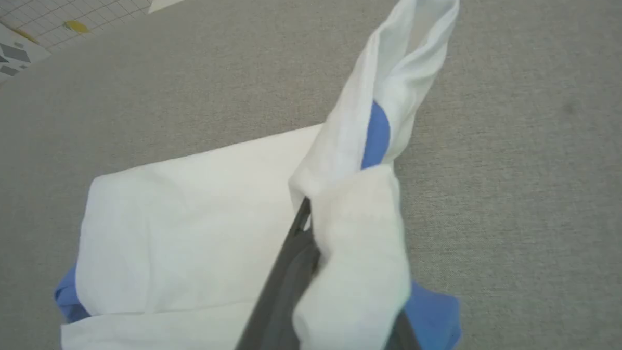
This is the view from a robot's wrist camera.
depth to the surface at column 282, row 48 - 23.9cm.
the surface at column 57, row 182 camera depth - 27.2cm.
distance from camera to the surface at column 145, row 257 - 18.5cm.
the surface at column 314, row 86 distance from lens - 21.3cm.
3D distance between the surface at column 314, row 86 and the surface at column 249, row 247 - 13.7cm.
dist the surface at column 145, row 257 to the surface at column 282, row 48 - 20.8cm.
depth to the surface at column 178, row 171 - 20.5cm.
the surface at column 529, row 99 camera distance - 16.5cm.
